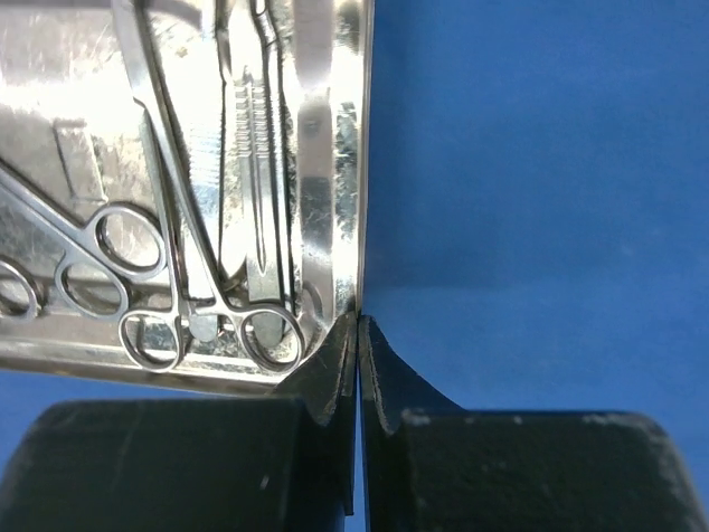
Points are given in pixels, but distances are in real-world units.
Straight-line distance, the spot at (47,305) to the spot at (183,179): 7.4 cm.
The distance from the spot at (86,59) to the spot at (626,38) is 15.2 cm.
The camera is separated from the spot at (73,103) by 12.8 cm.
